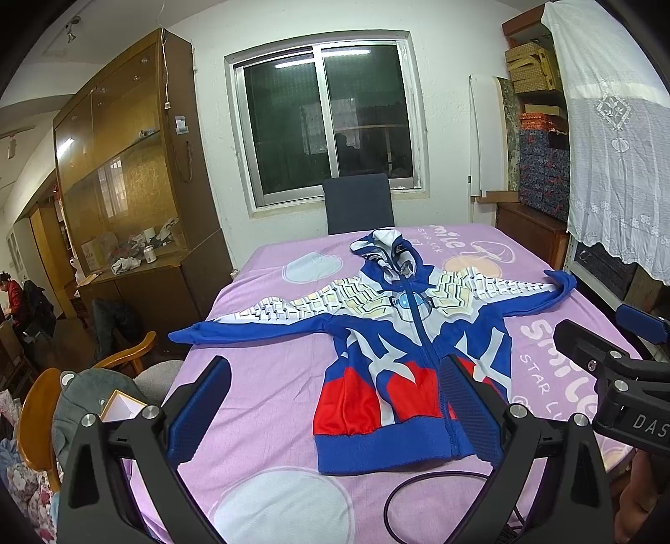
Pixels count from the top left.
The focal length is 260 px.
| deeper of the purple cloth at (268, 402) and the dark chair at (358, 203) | dark chair |
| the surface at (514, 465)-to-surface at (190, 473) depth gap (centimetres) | 17.5 |
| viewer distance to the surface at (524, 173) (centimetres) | 118.9 |
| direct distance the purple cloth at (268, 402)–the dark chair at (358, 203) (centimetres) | 130.0 |
